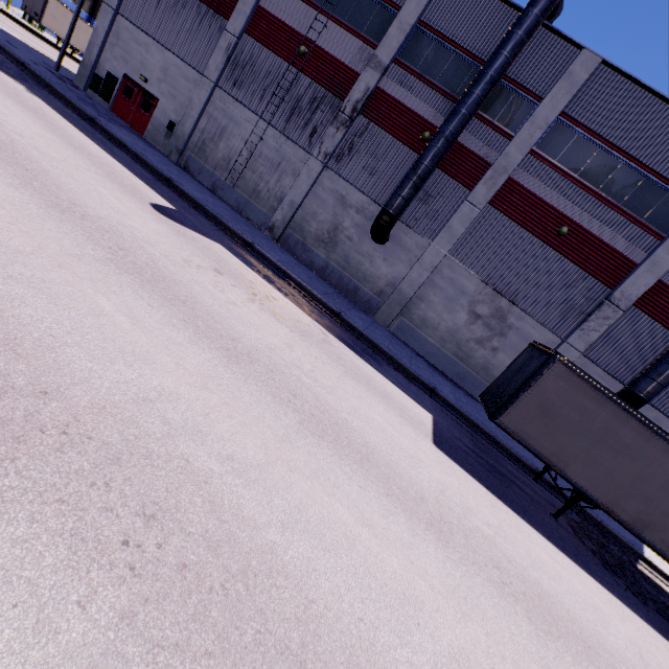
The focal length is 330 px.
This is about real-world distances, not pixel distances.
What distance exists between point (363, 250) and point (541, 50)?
11.7 meters

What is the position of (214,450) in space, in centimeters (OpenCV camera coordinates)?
(-157, 151, 438)

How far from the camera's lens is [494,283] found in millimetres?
16766

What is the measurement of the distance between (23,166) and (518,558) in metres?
14.0

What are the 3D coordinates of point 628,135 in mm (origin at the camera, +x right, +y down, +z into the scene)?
(12852, -8697, 14609)

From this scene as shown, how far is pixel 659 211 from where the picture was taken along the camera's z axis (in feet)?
48.6

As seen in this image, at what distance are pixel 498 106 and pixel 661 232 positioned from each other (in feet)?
30.3

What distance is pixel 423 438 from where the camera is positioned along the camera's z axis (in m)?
9.26

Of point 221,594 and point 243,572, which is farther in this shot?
point 243,572

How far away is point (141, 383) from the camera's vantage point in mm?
4543

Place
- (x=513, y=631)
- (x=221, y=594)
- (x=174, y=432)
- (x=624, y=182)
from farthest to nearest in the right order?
(x=624, y=182), (x=513, y=631), (x=174, y=432), (x=221, y=594)

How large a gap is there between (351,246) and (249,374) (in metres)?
13.4

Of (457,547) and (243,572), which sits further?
(457,547)

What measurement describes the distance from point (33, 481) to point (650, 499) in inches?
548

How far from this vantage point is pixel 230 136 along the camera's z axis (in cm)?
1919

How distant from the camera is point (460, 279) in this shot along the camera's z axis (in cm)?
1716

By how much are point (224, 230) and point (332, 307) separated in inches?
230

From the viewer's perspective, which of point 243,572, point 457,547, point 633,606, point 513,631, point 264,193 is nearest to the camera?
point 243,572

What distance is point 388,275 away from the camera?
1803 centimetres

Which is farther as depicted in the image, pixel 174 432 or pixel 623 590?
pixel 623 590

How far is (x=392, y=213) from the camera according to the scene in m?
15.8

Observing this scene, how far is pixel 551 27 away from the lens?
574 inches

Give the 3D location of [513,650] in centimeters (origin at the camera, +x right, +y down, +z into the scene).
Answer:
(255, 449, 475)
